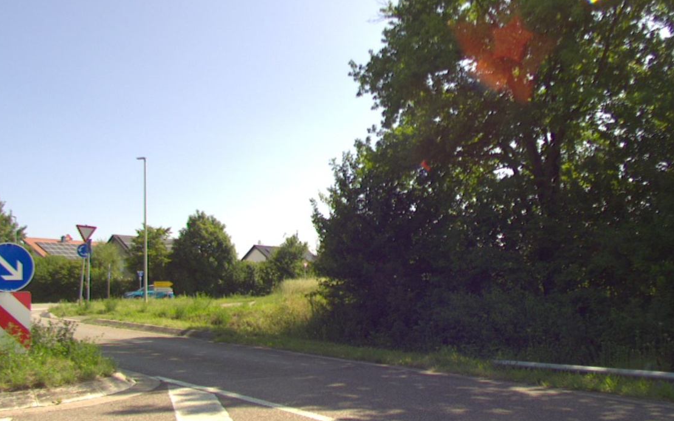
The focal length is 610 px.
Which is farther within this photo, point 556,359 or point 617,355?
point 556,359

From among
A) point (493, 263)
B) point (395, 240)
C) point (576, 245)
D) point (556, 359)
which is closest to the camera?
point (556, 359)

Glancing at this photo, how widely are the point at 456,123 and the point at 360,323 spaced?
604cm

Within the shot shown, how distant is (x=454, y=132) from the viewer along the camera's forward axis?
1614 cm

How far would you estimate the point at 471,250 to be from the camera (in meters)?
16.1

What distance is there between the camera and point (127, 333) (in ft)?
49.4

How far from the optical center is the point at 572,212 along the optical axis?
561 inches

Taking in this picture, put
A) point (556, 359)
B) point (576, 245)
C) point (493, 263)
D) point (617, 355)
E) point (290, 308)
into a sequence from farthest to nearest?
point (290, 308), point (493, 263), point (576, 245), point (556, 359), point (617, 355)

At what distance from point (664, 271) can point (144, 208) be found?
28418mm

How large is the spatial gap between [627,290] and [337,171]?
8769mm

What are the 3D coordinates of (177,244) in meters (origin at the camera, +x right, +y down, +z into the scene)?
(-16.15, 3.42, 62.06)

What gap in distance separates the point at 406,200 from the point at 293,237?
173 ft

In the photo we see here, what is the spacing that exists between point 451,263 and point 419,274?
58.2 inches

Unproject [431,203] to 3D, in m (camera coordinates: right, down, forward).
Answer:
(2.82, -0.18, 17.95)

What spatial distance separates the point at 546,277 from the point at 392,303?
165 inches

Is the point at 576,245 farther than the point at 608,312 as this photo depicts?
Yes

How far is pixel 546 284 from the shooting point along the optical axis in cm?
1561

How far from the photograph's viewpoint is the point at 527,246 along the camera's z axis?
15186 millimetres

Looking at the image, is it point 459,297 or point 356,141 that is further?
point 356,141

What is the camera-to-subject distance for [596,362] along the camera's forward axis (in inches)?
449

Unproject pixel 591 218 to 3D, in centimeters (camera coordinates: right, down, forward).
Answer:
(651, 20, 1534)

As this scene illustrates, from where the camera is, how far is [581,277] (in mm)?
14066

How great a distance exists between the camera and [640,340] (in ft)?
36.5
